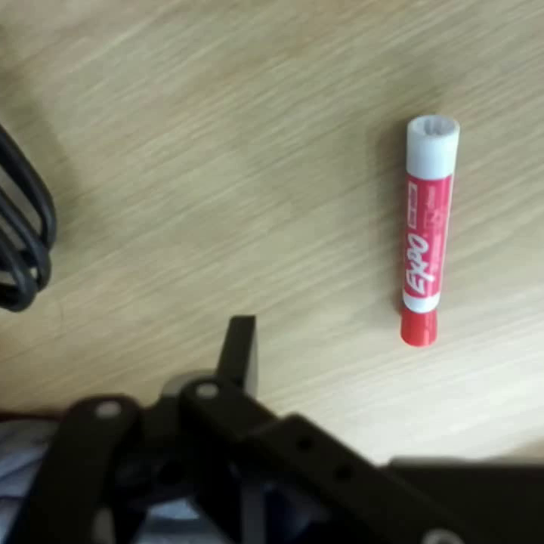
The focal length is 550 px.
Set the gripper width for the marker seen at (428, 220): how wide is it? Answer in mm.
Width-wise, the marker seen at (428, 220) comes in at 17 mm.
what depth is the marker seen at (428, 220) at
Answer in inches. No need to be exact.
From the lens, the marker seen at (428, 220) is about 9 in away.
